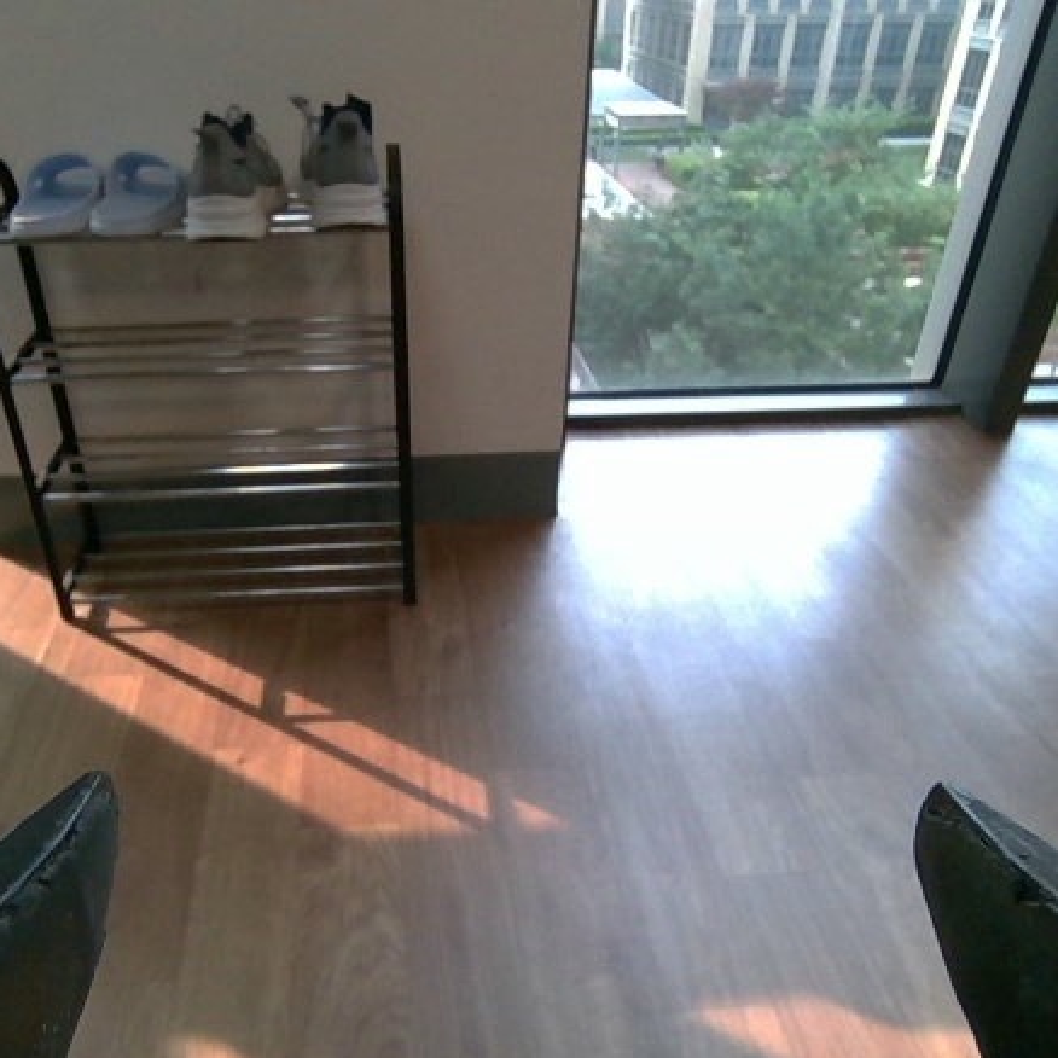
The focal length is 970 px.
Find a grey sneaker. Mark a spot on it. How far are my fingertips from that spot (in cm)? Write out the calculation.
Where the fingertips would meet: at (515, 807), depth ≈ 10.0 cm
Grey sneaker: at (339, 170), depth ≈ 110.6 cm
Forward = object depth - fingertip depth = 110.6 - 10.0 = 100.6 cm
Right of the fingertips ≈ -12.4 cm
Down from the fingertips ≈ -50.8 cm
Distance = sqrt(forward^2 + right^2 + down^2) = sqrt(100.6^2 + (-12.4)^2 + (-50.8)^2) = 113.4 cm
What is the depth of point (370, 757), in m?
1.089
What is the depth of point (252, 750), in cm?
109.6
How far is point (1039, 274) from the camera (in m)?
1.591
